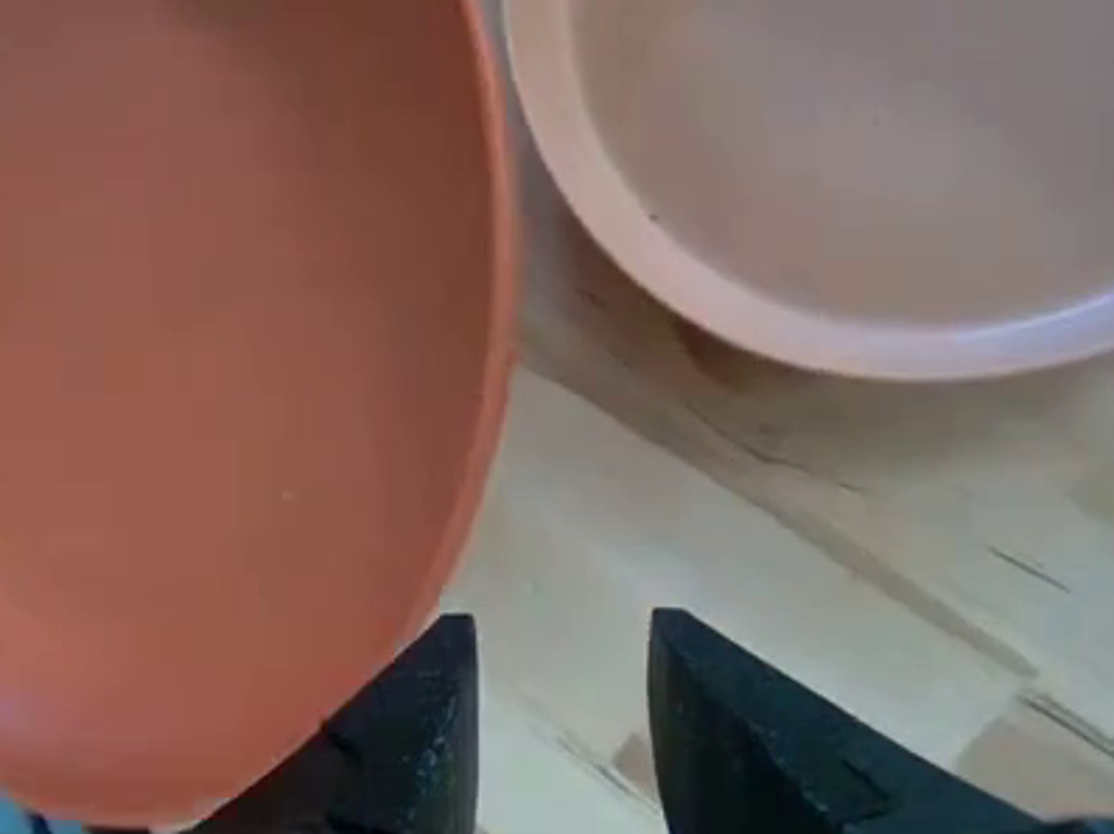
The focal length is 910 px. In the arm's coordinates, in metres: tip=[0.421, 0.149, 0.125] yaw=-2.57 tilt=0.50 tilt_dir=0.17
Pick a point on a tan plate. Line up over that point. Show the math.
Tan plate: pixel (930, 186)
Spot straight below the gripper: (760, 492)
Gap right in the image ≈ 0.033 m
Gap up in the image ≈ 0.072 m
Image right, in the arm's axes = (cos(yaw), sin(yaw)) = (cos(-2.57), sin(-2.57)) = (-0.841, -0.541)
Image up, in the arm's axes = (-sin(yaw), cos(yaw)) = (0.541, -0.841)
Move = gap right × image right + gap up × image up = 0.033 × (-0.841, -0.541) + 0.072 × (0.541, -0.841) = (0.011, -0.078) m
Target = tip + move = (0.421, 0.149) + (0.011, -0.078) = (0.432, 0.071) m
Length of the move = √(0.011² + (-0.078)²) = 0.079 m
Lined up before the move (within 0.02 m)? 0.079 ≥ 0.02, so no
